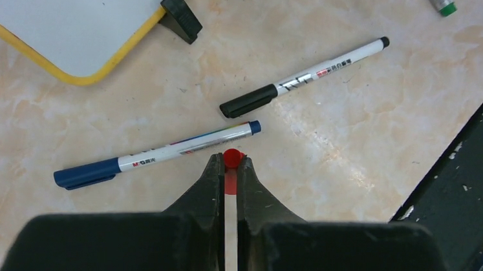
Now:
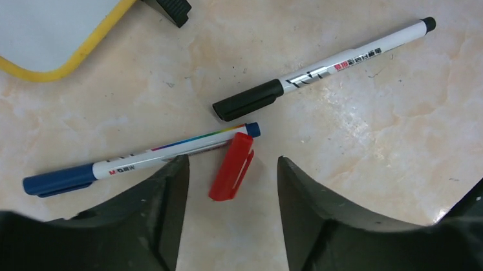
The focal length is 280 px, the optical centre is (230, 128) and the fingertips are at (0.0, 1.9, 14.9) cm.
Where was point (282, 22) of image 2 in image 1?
[273, 40]
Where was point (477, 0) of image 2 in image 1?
[417, 25]
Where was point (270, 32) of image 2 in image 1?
[263, 48]
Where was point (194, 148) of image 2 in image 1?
[206, 142]
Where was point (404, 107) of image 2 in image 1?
[372, 106]
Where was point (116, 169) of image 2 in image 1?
[139, 161]
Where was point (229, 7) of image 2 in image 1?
[230, 28]
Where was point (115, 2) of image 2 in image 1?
[141, 22]
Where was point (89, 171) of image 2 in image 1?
[115, 164]
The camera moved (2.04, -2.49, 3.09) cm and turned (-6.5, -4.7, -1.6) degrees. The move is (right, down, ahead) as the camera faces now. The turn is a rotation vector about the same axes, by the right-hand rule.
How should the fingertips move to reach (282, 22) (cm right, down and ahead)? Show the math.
Match in image 1: (273, 40)
Lens distortion: small
Corrected for the turn = (273, 40) rotated by (6.5, 4.7, 1.6) degrees = (302, 3)
Disparity in x = 302 - 282 = 20 px
Pixels from centre = 302 - 230 = 72 px
Depth = (focal length · move right - pixels from centre · move ahead) / disparity = (280 · 2.04 - 72 · 3.09) / 20 = (571.2 - 222.48) / 20 = 348.72 / 20 = 17.4 cm
Right of the camera = (x - centre x) · depth / focal length = (282 - 230) · 17.4 / 280 = 3.2 cm
Down from the camera = (y - centre y) · depth / focal length = (22 - 128) · 17.4 / 280 = -6.6 cm
Offset = (right, down, depth) - fingertips = (3.2, -6.6, 17.4) - (0.0, 1.9, 14.9) = (3.2, -8.5, 2.5) cm
If I closed now, would that point be between the fingertips? no
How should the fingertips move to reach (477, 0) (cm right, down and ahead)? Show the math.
Match in image 1: (417, 25)
Lens distortion: small
Corrected for the turn = (417, 25) rotated by (6.5, 4.7, 1.6) degrees = (467, -15)
Disparity in y = -15 - 0 = -15 px
Pixels from centre = -15 - 128 = -143 px
Depth = (focal length · move down - pixels from centre · move ahead) / disparity = (280 · (-2.49) - (-143) · 3.09) / (-15) = (-697.2 - (-441.87)) / (-15) = -255.33 / (-15) = 17.0 cm
Right of the camera ≈ 15.2 cm
Down from the camera ≈ -7.9 cm
Offset = (right, down, depth) - fingertips = (15.2, -7.9, 17.0) - (0.0, 1.9, 14.9) = (15.2, -9.8, 2.1) cm
If I closed now, would that point be between the fingertips? no
